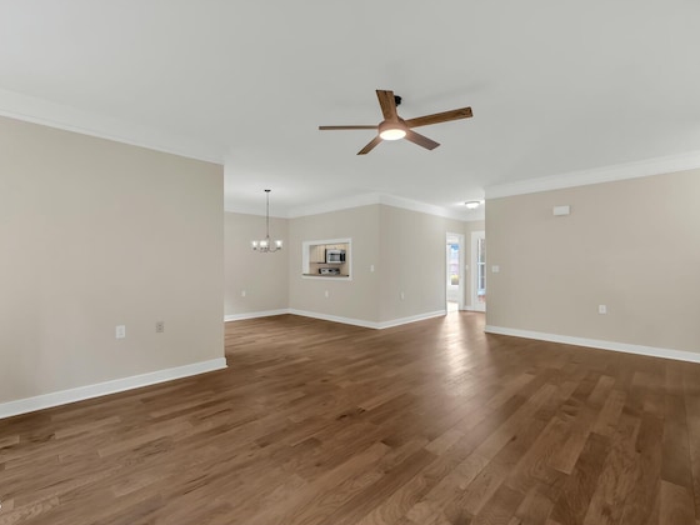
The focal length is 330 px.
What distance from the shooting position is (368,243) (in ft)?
21.2

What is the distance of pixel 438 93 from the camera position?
269 centimetres

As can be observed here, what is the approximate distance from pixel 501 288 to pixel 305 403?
4.34 metres

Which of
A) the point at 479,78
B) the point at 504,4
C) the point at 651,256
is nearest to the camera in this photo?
the point at 504,4

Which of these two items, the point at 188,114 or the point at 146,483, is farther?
the point at 188,114

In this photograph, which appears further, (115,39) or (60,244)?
(60,244)

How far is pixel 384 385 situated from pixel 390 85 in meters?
2.71

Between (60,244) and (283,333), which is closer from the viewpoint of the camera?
(60,244)

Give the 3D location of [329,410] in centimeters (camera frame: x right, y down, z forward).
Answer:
(-18, 123, 277)

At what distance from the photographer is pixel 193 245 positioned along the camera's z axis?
3668 millimetres

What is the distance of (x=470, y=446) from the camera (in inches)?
88.9

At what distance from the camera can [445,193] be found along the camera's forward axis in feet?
20.8

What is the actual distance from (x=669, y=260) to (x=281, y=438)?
524 centimetres

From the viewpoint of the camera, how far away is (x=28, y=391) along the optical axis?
2.65m

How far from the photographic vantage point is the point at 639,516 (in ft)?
5.50

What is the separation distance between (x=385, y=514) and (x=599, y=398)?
2.58m

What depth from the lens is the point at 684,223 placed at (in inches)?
174

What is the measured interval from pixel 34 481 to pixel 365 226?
551 centimetres

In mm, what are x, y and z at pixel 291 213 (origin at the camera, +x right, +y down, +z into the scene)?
(-1444, -1214, 8126)

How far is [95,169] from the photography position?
9.84 feet

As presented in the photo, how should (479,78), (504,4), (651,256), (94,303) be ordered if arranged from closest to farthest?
(504,4) < (479,78) < (94,303) < (651,256)

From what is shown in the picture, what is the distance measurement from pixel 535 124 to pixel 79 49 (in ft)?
12.4

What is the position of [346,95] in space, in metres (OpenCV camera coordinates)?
(-0.03, -1.34, 2.68)
